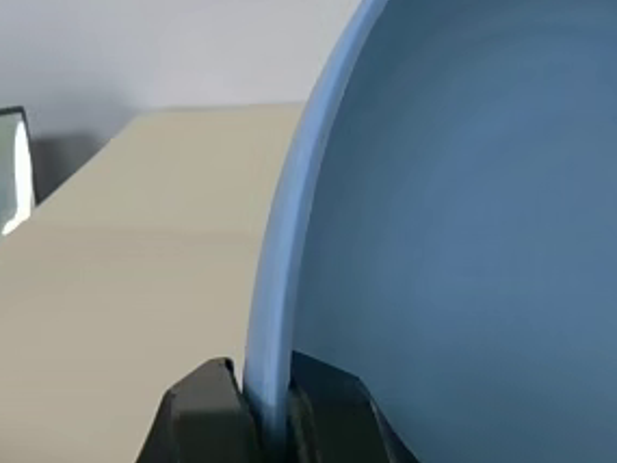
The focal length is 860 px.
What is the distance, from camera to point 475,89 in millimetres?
140

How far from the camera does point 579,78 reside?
154mm

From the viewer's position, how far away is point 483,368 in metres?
0.14

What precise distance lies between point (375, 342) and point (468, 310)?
0.071ft

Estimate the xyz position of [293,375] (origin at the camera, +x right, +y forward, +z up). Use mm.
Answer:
(-2, 84, -14)

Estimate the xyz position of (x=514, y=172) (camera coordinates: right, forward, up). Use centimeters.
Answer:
(3.2, 14.5, 0.9)

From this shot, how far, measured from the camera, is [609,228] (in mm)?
157

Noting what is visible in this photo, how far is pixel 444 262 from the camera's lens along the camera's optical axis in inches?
5.28

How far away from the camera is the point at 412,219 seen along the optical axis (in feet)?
0.43

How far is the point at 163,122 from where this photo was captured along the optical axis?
81.2 centimetres

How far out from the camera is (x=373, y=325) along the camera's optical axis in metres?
0.12

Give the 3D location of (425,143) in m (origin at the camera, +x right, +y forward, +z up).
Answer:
(0.017, 0.134, 0.013)

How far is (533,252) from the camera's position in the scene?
146 mm
